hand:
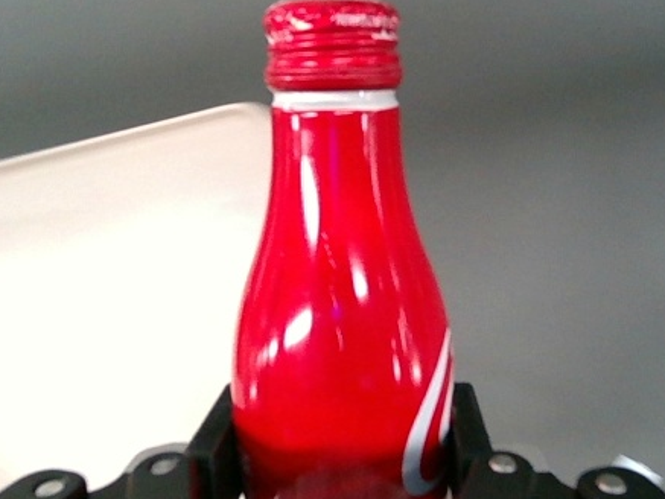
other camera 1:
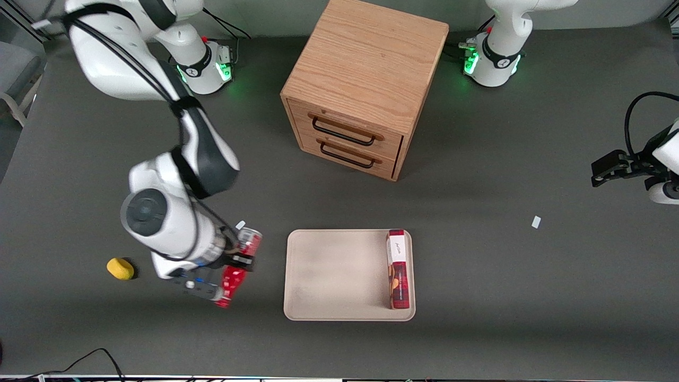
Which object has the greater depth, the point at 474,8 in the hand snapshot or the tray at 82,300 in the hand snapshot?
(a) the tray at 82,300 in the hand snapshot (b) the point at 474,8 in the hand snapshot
a
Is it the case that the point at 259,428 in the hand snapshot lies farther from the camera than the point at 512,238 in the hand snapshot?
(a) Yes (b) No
b
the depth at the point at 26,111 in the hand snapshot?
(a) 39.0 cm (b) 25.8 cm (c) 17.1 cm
a
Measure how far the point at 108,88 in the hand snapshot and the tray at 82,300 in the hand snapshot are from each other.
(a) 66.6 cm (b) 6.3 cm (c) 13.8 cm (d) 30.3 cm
c
